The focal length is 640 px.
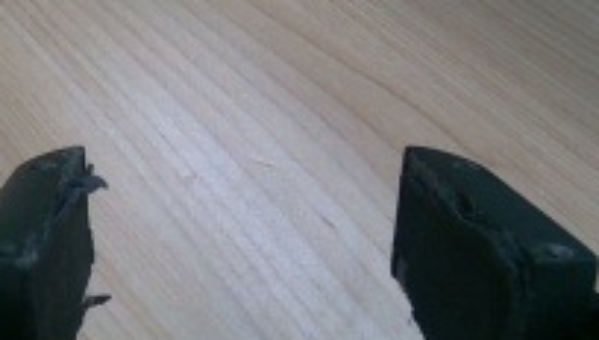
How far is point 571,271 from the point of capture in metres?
0.074

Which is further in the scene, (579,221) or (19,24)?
(19,24)

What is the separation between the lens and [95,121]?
0.193 m

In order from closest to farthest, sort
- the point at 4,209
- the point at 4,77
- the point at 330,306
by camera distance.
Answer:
the point at 4,209 → the point at 330,306 → the point at 4,77

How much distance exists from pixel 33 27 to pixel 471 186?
172 mm

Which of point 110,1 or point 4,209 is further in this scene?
point 110,1

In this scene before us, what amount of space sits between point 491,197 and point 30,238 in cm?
5.8

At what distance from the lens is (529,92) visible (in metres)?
0.206

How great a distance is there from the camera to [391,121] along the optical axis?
0.650ft

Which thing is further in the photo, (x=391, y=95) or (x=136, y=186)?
(x=391, y=95)

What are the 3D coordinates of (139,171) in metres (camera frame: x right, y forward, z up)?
(-0.048, 0.185, 0.000)

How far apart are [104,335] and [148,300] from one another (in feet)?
0.048

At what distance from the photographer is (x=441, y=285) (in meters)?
0.090

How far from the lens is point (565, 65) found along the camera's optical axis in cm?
21.1

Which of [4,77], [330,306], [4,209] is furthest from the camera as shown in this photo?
[4,77]

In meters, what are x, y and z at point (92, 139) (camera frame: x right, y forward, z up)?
(-0.064, 0.189, 0.009)

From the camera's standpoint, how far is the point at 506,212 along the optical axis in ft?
0.274

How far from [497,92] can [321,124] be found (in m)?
0.054

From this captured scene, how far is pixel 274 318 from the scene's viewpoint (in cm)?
16.8

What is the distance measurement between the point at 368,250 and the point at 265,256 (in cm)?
2.8

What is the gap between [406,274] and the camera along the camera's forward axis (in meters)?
0.101

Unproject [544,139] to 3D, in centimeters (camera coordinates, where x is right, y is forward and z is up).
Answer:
(6.9, 19.8, 0.9)

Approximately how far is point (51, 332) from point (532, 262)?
5.5 centimetres
